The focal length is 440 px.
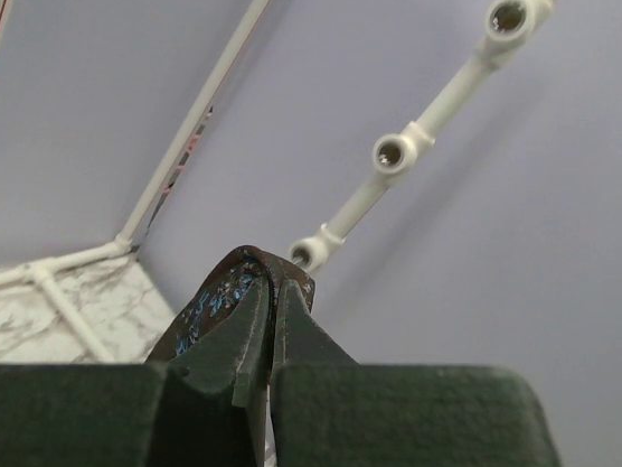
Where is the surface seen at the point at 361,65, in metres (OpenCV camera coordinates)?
(0.081, -0.267, 0.701)

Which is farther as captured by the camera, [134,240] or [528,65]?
[134,240]

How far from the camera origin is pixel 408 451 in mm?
30

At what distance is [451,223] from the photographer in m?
0.67

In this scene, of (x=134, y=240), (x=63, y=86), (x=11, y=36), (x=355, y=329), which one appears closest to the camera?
(x=11, y=36)

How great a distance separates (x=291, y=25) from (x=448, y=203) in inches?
15.98

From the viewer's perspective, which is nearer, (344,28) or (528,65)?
(528,65)

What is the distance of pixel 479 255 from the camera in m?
0.65

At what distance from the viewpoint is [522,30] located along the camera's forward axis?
14.57 inches

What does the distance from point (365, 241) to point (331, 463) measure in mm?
716

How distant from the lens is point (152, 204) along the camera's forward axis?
953 mm

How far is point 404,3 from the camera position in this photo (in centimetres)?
65.9

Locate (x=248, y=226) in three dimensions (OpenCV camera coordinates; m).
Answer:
(-0.122, -0.013, 0.856)

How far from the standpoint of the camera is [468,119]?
640 millimetres

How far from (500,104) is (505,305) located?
0.28 meters

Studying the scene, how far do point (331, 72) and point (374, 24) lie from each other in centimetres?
9.8

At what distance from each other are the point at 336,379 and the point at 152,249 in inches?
41.68

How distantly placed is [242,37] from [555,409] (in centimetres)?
76.4

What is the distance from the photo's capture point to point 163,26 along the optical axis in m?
0.64

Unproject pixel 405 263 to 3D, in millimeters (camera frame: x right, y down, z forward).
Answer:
(151, 48, 709)

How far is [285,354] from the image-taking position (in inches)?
3.30

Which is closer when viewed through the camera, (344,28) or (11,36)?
(11,36)

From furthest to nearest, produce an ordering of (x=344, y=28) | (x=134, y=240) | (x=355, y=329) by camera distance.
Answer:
1. (x=134, y=240)
2. (x=355, y=329)
3. (x=344, y=28)
